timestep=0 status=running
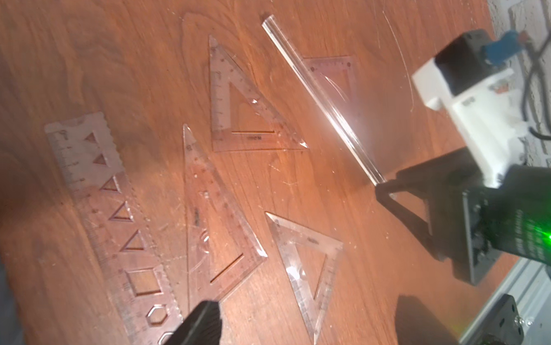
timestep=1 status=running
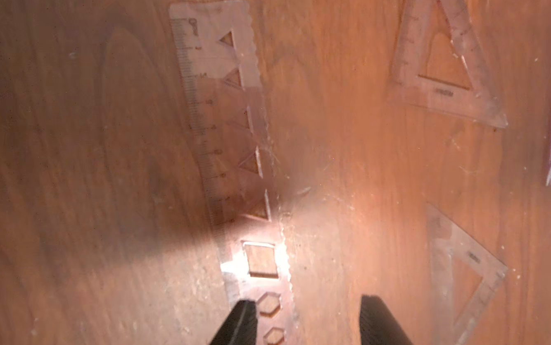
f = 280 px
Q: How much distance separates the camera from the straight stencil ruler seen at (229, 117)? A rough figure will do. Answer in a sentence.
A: The photo places the straight stencil ruler seen at (229, 117) at a depth of 13 cm.
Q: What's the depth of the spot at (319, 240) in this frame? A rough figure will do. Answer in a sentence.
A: The range from the camera to the spot at (319, 240) is 15 cm.
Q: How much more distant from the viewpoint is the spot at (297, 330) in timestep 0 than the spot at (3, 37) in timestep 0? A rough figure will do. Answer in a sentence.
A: Seen from the camera, the spot at (297, 330) in timestep 0 lies further off than the spot at (3, 37) in timestep 0 by about 7 cm.
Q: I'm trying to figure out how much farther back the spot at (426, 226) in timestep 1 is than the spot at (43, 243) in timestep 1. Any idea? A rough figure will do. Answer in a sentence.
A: Depth-wise, the spot at (426, 226) in timestep 1 exceeds the spot at (43, 243) in timestep 1 by 3 cm.
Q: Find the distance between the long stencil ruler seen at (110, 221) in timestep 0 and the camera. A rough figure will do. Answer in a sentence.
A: From where the picture was taken, the long stencil ruler seen at (110, 221) in timestep 0 is about 20 cm away.
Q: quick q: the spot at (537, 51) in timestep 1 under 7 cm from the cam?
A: No
